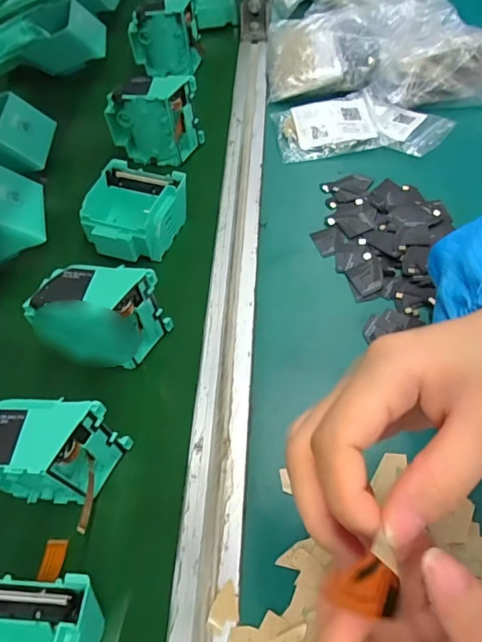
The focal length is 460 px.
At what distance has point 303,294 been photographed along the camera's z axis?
373 millimetres

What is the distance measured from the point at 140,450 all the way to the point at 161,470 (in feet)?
0.067

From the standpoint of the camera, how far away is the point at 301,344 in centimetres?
35.1

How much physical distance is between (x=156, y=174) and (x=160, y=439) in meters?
0.230

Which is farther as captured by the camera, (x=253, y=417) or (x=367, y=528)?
(x=253, y=417)

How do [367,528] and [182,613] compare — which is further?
[182,613]

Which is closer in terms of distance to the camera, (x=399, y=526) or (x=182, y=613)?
(x=399, y=526)

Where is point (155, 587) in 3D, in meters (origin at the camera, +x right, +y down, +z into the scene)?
(-0.052, 0.166, 0.300)

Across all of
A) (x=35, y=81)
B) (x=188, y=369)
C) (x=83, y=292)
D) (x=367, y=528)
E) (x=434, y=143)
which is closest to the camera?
(x=367, y=528)

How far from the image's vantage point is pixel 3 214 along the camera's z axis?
15.21 inches

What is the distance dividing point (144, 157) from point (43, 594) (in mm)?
379

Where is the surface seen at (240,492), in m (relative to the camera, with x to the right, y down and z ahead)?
(0.001, 0.109, 0.299)

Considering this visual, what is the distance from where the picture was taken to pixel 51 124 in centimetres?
48.8

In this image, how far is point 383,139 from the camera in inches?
17.91

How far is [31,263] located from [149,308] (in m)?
0.152

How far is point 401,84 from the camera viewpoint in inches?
18.82

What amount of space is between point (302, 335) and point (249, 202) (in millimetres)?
157

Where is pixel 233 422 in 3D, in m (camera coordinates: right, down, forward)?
(-0.004, 0.069, 0.321)

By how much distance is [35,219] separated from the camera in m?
0.405

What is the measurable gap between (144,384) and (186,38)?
412 millimetres

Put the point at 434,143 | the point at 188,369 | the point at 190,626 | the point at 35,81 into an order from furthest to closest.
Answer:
the point at 35,81 > the point at 434,143 > the point at 188,369 > the point at 190,626

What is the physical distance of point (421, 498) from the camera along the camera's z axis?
15.3cm

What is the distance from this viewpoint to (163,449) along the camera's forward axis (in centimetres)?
33.6
